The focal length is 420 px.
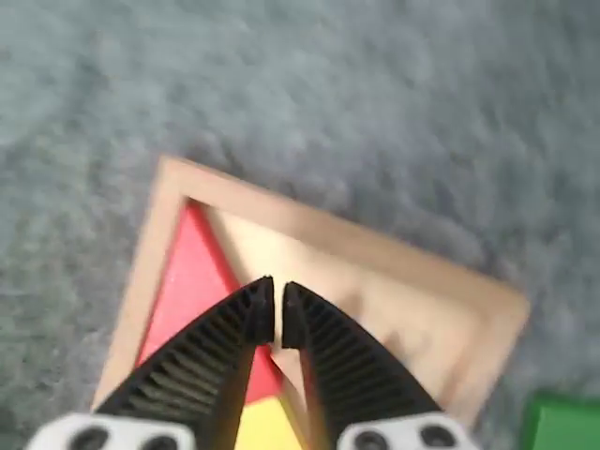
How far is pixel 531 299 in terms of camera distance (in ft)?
0.461

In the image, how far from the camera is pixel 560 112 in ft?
0.426

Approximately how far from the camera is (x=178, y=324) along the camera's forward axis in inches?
5.58

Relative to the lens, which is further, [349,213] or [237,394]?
[349,213]

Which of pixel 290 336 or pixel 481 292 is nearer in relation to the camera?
pixel 290 336

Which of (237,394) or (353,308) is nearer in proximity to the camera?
(237,394)

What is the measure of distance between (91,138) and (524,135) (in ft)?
0.463

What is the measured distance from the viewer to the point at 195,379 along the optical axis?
0.288 feet

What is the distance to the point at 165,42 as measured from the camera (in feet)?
0.446

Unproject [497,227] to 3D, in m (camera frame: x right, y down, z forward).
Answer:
(0.061, 0.001, 0.137)

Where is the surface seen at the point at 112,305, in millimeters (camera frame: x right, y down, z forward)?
(-71, 29, 154)

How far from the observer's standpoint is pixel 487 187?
13.6 centimetres

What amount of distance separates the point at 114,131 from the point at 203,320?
0.077 meters

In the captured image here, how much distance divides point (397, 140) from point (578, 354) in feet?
0.311

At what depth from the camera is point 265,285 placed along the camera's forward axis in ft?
0.389

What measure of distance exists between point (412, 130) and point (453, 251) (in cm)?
4.2

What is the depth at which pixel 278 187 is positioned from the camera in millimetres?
141

